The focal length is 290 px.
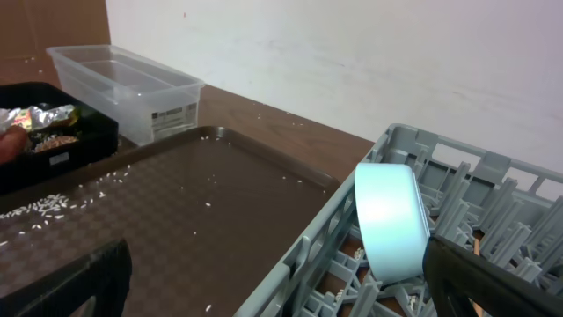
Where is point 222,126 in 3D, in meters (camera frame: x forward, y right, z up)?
(0.534, -0.106, 0.057)

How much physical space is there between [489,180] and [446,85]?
0.192 m

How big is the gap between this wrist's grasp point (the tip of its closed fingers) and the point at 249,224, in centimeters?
26.1

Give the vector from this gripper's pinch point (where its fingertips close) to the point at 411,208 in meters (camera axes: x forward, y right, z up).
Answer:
(0.134, 0.107, -0.006)

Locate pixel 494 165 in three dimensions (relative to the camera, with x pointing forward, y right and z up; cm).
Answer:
(40.3, 30.8, -1.3)

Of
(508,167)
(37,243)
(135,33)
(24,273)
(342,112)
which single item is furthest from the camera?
(135,33)

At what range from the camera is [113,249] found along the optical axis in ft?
0.269

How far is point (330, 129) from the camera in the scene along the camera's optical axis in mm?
646

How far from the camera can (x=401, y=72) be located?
54.4 cm

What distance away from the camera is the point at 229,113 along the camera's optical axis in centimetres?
64.3

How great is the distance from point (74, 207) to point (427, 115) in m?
0.586

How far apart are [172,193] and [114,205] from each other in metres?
0.069

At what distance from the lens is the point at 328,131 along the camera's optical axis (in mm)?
630

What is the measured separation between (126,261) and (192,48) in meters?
0.793

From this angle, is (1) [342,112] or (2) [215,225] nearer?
(2) [215,225]

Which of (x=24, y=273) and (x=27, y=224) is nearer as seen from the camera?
(x=24, y=273)

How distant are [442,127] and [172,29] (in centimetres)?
72.3

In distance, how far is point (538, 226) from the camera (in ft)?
1.215

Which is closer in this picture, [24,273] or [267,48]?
[24,273]

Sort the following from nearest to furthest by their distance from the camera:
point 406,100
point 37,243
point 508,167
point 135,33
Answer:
point 37,243 → point 508,167 → point 406,100 → point 135,33

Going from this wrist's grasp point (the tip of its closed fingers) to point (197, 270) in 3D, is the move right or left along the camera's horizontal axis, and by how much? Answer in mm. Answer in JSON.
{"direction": "left", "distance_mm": 81}

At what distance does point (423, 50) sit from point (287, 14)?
0.289 metres

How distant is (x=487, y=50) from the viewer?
0.467 m

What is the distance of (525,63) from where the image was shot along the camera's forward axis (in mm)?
450

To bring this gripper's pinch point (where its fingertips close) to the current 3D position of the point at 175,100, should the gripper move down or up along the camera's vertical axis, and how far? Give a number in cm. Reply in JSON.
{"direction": "up", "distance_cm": 12.5}

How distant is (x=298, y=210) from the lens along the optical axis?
1.257ft

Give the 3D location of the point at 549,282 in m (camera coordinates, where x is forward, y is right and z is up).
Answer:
(0.318, 0.303, -0.140)
